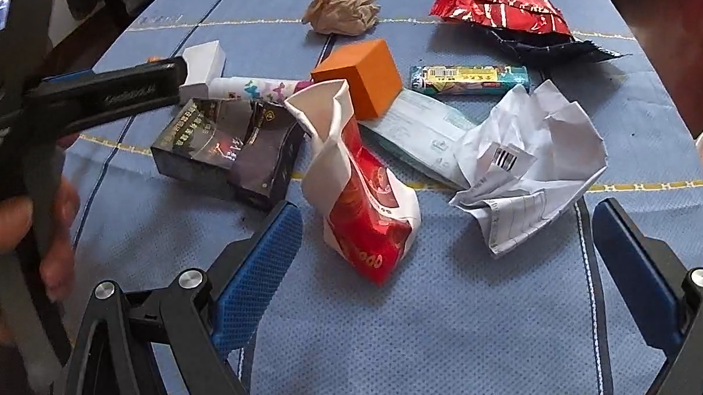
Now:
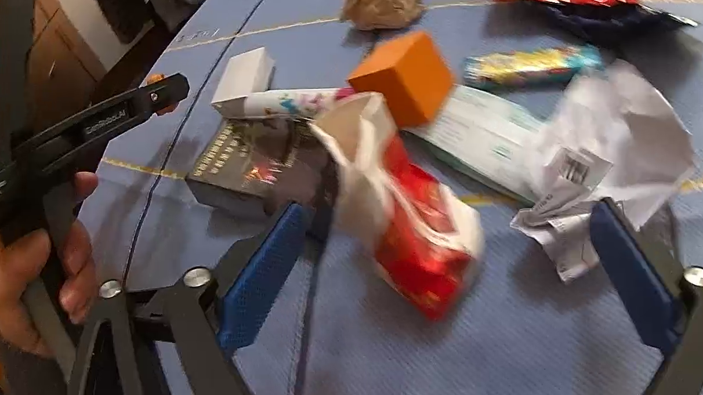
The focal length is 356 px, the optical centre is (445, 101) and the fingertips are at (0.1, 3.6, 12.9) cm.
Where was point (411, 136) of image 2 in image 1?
[362, 127]
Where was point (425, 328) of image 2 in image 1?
[366, 291]
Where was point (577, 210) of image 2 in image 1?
[506, 194]
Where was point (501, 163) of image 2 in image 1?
[439, 155]
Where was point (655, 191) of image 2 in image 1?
[571, 187]
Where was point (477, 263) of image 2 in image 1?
[413, 236]
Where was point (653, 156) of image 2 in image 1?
[571, 158]
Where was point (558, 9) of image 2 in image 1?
[497, 33]
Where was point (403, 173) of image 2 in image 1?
[358, 155]
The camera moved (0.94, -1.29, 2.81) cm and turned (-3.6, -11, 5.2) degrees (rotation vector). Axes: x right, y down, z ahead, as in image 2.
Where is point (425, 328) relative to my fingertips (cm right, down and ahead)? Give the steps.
Same point in image 1: (366, 291)
Lens distortion: too large to triangulate
Depth by eye ~ 12.6 cm
Right of the camera ~ -0.8 cm
Down from the camera ~ 9.5 cm
Offset = (right, down, depth) - fingertips = (-0.8, 9.5, 12.6) - (0.1, 3.6, 12.9) = (-0.9, 5.9, -0.3) cm
Between the fingers? no
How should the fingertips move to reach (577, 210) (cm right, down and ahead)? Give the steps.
Same point in image 1: (506, 194)
Lens distortion: too large to triangulate
Depth by eye ~ 12.2 cm
Right of the camera ~ 4.9 cm
Down from the camera ~ 4.1 cm
Offset = (right, down, depth) - fingertips = (4.9, 4.1, 12.2) - (0.1, 3.6, 12.9) = (4.8, 0.5, -0.7) cm
Between the fingers? maybe
